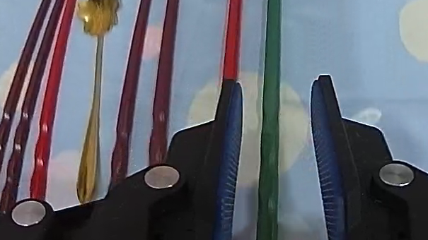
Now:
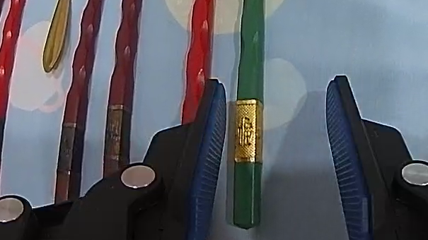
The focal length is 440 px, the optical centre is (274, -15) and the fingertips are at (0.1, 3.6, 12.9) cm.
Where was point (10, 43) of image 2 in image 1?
[41, 171]
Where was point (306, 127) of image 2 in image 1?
out of view
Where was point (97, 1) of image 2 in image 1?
[124, 146]
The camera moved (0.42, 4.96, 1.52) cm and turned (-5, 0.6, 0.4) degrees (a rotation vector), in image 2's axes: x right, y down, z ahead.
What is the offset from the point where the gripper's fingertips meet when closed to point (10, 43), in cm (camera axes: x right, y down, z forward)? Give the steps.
Match in image 1: (41, 171)
Lens distortion: too large to triangulate
Depth ≈ 17.8 cm
Right of the camera ≈ -12.4 cm
Down from the camera ≈ 2.7 cm
From the fingertips = (right, down, depth) − fingertips = (-12.4, 2.7, 17.8) − (0.1, 3.6, 12.9) = (-12.5, -0.9, 4.9) cm
Would the fingertips close on that exact spot? no
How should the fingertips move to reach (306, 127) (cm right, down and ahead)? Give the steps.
Match in image 1: out of view, so can't triangulate
Depth ≈ 12.9 cm
Right of the camera ≈ 1.0 cm
Down from the camera ≈ 4.3 cm
From the fingertips = (right, down, depth) − fingertips = (1.0, 4.3, 12.9) − (0.1, 3.6, 12.9) = (0.9, 0.7, 0.0) cm
Would the fingertips close on that exact spot? yes
